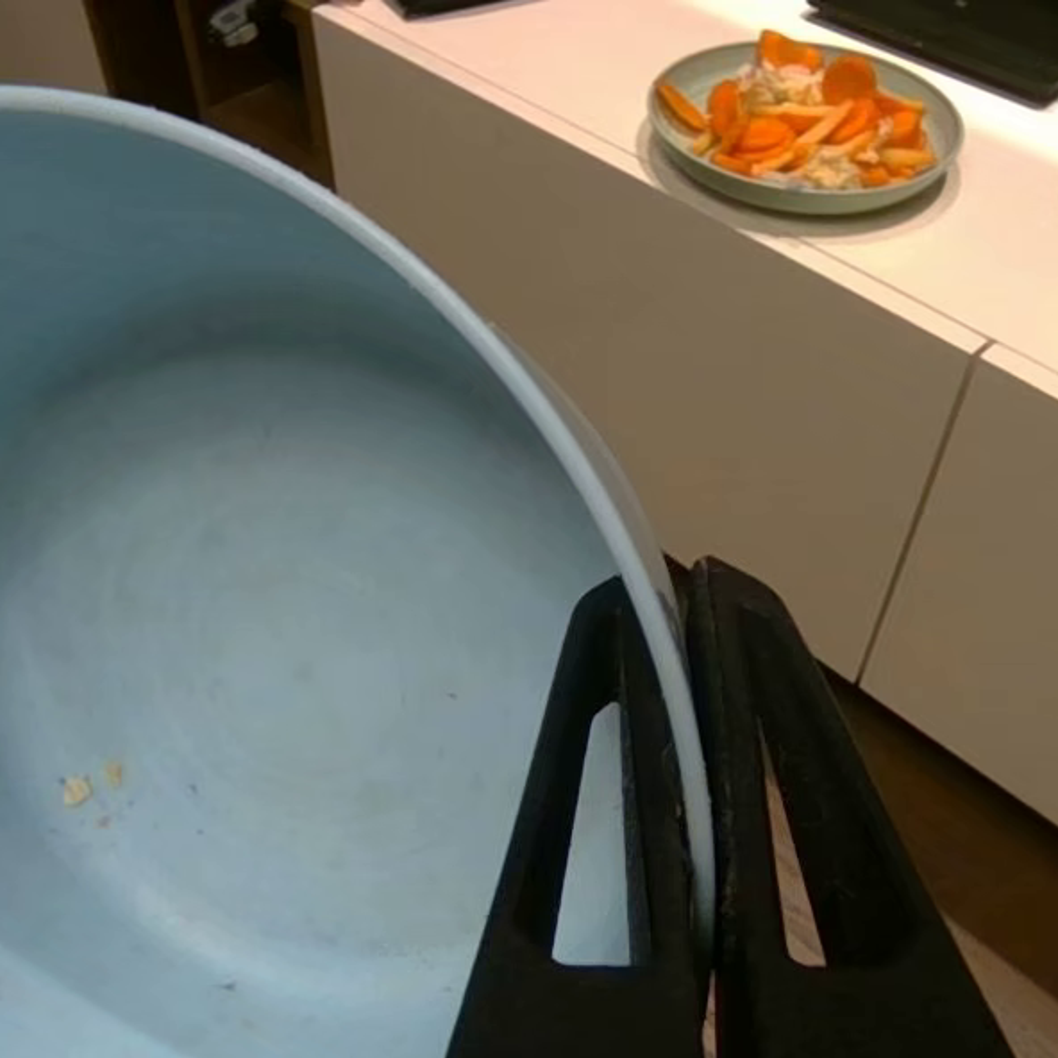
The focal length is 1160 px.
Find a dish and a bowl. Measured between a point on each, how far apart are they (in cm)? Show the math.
Dish: at (805, 127), depth ≈ 72.0 cm
Bowl: at (726, 59), depth ≈ 77.1 cm
Gap across the image ≈ 8.2 cm
Depth gap = 77.1 - 72.0 = 5.1 cm
Straight-line distance = sqrt(gap across the image^2 + depth gap^2) = sqrt(8.2^2 + 5.1^2) = 9.7 cm
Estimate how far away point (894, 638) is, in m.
0.799
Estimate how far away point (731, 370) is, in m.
0.763
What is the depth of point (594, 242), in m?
0.787
